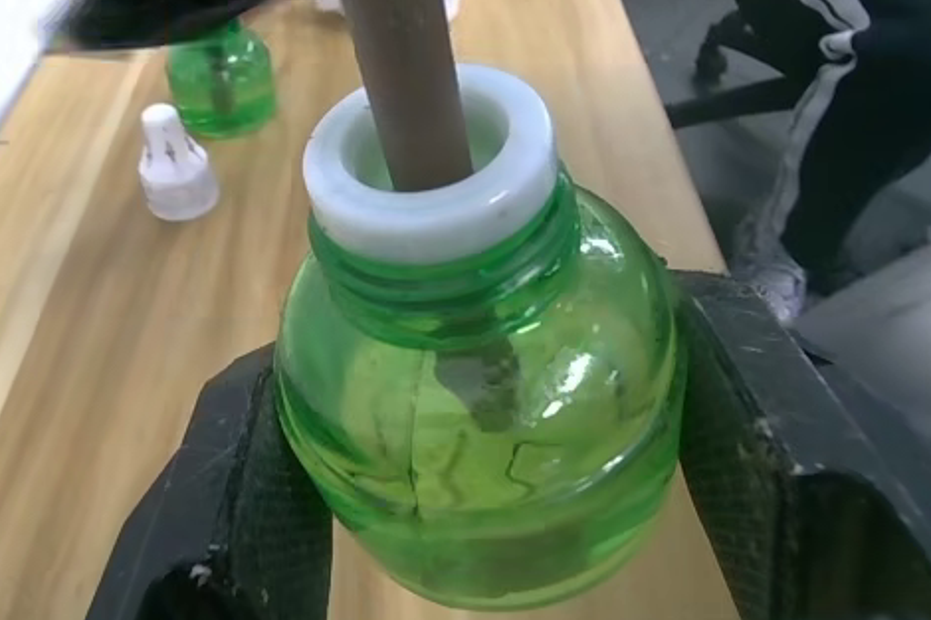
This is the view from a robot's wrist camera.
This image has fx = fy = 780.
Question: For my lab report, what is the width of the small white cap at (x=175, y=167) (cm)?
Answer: ~2.6 cm

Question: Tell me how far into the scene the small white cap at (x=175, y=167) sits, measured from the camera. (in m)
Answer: ~0.304 m

